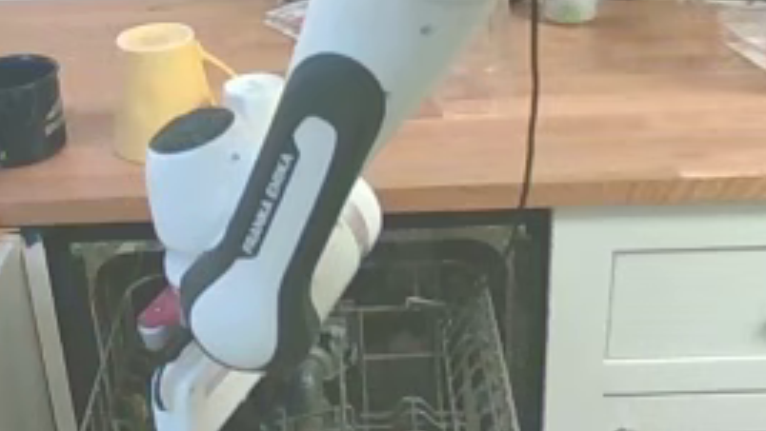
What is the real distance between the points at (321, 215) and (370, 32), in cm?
12.1
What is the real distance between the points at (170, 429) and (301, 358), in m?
0.182
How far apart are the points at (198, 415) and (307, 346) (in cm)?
17.6
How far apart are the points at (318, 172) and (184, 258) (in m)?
0.208
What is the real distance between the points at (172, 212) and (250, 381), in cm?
19.2
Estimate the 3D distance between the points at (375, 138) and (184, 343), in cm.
29.6
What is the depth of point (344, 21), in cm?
67.7
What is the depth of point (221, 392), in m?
0.917
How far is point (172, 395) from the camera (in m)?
0.880
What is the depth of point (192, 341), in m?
0.894
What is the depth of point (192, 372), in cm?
88.3
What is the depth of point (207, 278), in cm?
76.7
